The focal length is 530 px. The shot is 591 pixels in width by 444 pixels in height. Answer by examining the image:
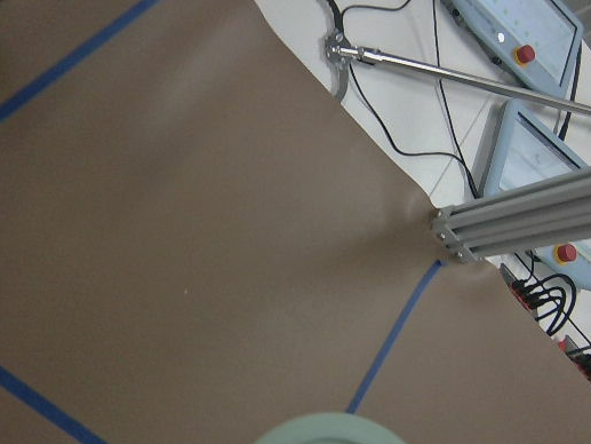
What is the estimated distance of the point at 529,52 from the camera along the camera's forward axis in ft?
2.907

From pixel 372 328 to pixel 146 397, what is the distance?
0.230 meters

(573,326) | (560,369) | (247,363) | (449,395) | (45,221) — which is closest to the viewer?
(45,221)

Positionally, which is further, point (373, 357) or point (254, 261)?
point (373, 357)

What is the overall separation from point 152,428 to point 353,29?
23.25 inches

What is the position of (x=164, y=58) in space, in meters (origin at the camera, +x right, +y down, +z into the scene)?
(-0.117, -0.145, 0.478)

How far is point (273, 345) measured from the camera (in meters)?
0.473

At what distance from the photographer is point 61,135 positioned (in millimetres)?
419

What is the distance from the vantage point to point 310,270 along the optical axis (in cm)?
50.9

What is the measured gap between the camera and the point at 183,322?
436mm

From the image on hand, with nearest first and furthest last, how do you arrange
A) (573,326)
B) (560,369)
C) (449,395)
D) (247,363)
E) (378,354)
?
(247,363) < (378,354) < (449,395) < (560,369) < (573,326)

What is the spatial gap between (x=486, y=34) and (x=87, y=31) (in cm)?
65.3

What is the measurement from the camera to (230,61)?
0.513 m

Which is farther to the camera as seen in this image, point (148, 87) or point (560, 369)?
point (560, 369)

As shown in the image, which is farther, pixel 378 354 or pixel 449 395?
pixel 449 395

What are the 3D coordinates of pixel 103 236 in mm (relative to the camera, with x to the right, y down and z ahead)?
(-152, 11, 419)

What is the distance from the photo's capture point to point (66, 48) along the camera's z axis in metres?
0.437

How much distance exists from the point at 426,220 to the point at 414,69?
0.282 metres

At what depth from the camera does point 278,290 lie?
1.599ft

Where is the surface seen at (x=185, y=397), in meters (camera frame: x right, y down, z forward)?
(-0.089, 0.142, 0.424)

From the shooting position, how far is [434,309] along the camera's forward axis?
57.9 centimetres

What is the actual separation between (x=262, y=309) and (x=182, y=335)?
77 millimetres

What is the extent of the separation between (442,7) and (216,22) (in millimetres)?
502
